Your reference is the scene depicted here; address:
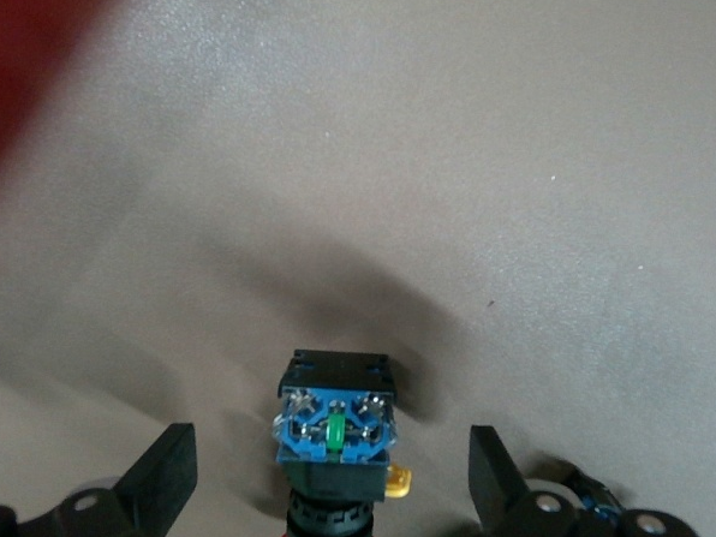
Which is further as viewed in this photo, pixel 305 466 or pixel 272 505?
pixel 272 505

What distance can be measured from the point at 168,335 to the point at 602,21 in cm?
16.9

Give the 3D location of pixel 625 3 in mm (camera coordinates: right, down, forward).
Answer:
(79, -78, 137)

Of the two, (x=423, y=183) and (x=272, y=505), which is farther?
(x=272, y=505)

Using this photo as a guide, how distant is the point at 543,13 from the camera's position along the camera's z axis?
0.450 ft

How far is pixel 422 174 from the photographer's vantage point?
5.81 inches

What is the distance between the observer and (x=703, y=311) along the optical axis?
0.522 ft

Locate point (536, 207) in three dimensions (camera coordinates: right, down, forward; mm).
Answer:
(58, -20, 150)

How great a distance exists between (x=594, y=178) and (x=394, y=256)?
69 millimetres

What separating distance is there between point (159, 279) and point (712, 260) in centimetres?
18.6

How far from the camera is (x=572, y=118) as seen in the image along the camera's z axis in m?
0.144

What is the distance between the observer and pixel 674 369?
0.538 feet

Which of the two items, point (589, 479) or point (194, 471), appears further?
point (589, 479)

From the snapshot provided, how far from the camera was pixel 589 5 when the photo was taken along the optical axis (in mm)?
137

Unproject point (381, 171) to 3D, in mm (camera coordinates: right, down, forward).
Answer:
(7, -31, 147)

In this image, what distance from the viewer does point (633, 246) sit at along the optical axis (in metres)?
0.153

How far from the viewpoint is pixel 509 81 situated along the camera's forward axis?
141 millimetres

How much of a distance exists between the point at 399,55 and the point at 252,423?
133mm

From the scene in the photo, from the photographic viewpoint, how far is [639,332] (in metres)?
0.161

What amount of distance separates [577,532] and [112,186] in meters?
0.157

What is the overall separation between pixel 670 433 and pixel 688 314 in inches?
1.85
